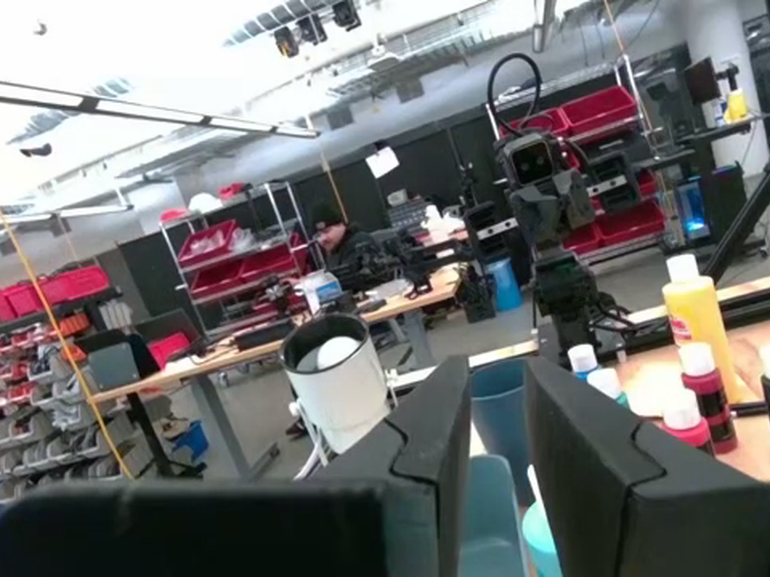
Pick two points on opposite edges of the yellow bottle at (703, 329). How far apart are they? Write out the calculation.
Physical size: about 4.6 cm
Endpoints: (673, 337), (721, 325)
Size in pixels = sqrt((721 - 673)^2 + (337 - 325)^2) = 49 px
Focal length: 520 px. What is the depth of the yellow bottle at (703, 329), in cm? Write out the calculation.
Distance from the camera = focal length * physical size / size in pixels = 520 * 4.6 / 49 = 48.8 cm
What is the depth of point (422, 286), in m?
2.24
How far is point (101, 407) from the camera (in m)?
2.46
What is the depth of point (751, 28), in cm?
406.3
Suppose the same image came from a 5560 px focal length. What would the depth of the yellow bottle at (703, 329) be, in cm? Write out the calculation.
Distance from the camera = focal length * physical size / size in pixels = 5560 * 4.6 / 49 = 522.0 cm
